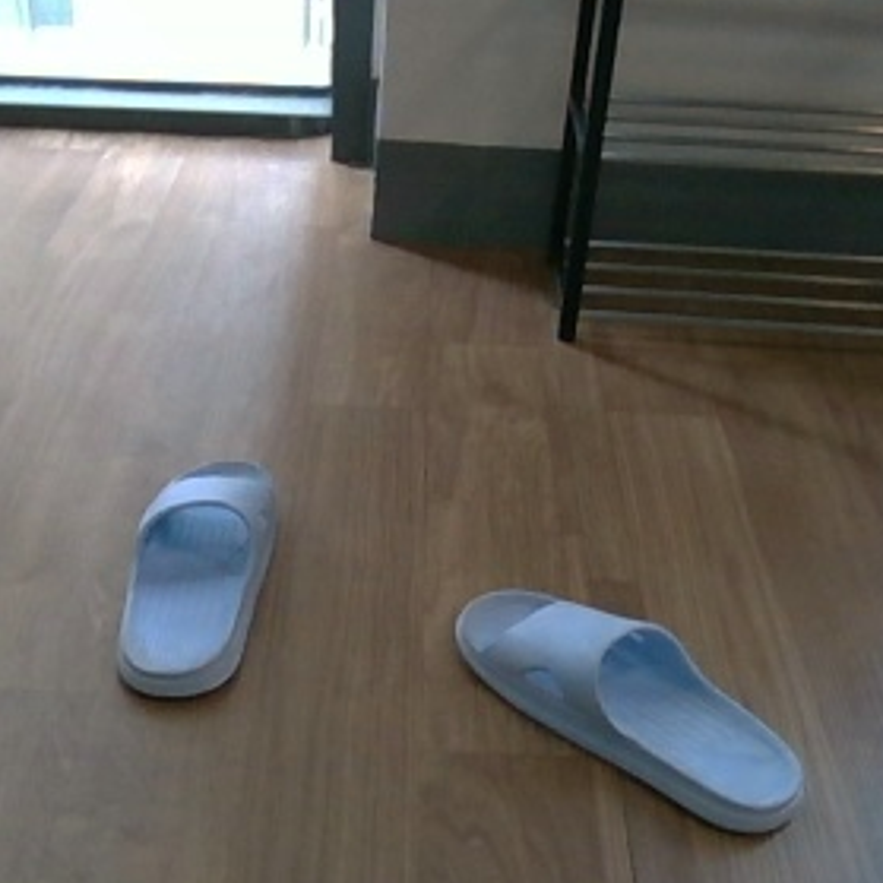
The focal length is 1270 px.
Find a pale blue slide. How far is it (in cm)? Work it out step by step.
Location: (606, 682)
Endpoints: (475, 602), (803, 794)
Size in pixels = √((803 − 475)² + (794 − 602)²) = 380 px
True size ≈ 23.2 cm
Distance = focal length × true size / size in pixels = 1270 × 23.2 / 380 = 77.5 cm
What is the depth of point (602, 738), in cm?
75.6
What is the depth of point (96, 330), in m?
1.25
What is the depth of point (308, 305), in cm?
130.2
